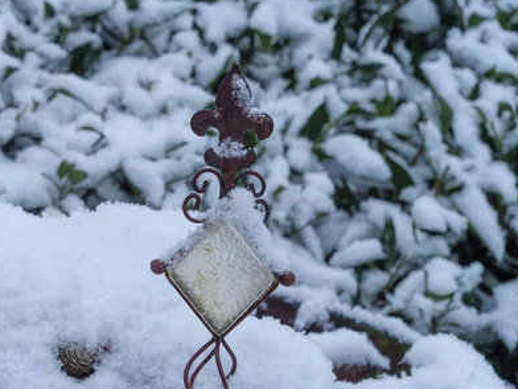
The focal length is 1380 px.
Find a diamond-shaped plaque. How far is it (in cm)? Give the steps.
Position in the image: (222, 277)
Edges: (208, 225), (234, 324)
Apparent size = √((234 - 208)² + (324 - 225)²) = 102 px
Physical size ≈ 8.3 cm
Depth = focal length × physical size / apparent size = 1380 × 8.3 / 102 = 112.3 cm
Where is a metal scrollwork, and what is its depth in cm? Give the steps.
Position in the image: (230, 144)
Edges: (201, 221), (239, 69)
Apparent size = √((239 - 201)² + (221 - 69)²) = 157 px
Physical size ≈ 12.9 cm
Depth = focal length × physical size / apparent size = 1380 × 12.9 / 157 = 113.4 cm
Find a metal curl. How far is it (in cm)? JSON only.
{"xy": [202, 364], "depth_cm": 112.0}
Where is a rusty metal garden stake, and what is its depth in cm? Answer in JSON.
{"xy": [226, 176], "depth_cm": 114.4}
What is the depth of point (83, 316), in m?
1.184
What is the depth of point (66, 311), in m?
1.195
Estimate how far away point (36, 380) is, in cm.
116.7
